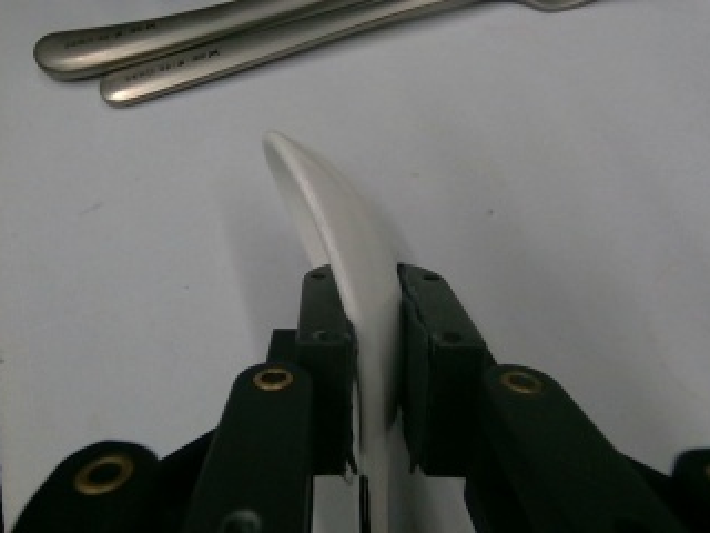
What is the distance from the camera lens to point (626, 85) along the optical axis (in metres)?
0.145

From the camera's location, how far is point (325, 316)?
8.0cm

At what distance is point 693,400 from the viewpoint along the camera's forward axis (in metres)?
0.112

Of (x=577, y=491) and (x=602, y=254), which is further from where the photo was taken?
(x=602, y=254)

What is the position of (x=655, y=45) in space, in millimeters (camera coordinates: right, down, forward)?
(90, -66, 150)

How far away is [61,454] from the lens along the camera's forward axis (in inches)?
4.19

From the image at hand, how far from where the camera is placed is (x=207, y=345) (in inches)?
4.58

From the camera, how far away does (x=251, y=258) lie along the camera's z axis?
12.5 cm

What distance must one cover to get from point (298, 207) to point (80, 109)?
0.280 ft

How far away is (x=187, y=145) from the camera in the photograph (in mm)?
138

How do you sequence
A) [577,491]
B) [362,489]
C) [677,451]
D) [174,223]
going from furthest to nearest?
[174,223] > [677,451] > [362,489] > [577,491]

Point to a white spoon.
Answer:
[340, 234]

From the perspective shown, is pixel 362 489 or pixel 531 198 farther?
pixel 531 198

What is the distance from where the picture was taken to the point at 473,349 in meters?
0.069

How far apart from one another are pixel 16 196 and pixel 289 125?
82mm

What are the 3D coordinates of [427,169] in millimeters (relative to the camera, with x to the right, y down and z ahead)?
(20, -27, 135)

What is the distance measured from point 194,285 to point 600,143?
0.117m

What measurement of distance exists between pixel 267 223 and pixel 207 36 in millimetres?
68
